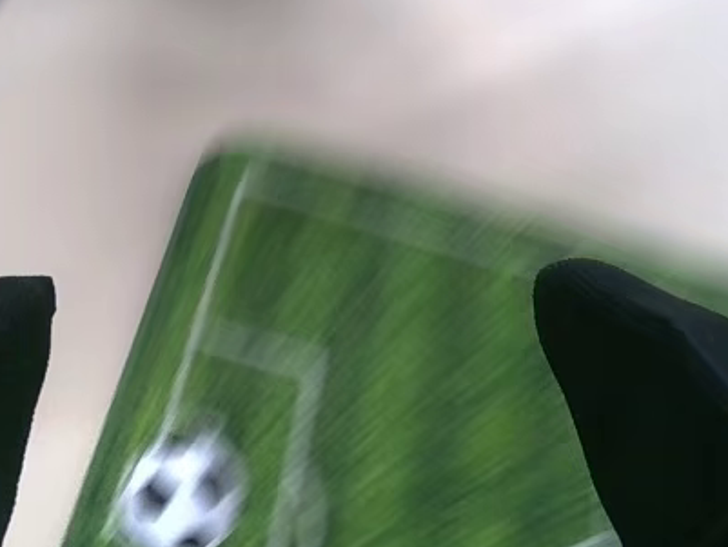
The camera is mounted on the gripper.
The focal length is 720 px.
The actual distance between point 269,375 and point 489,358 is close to 5.6 cm.
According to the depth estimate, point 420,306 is 18.9 cm from the camera.
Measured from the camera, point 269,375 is 17.0 cm away.
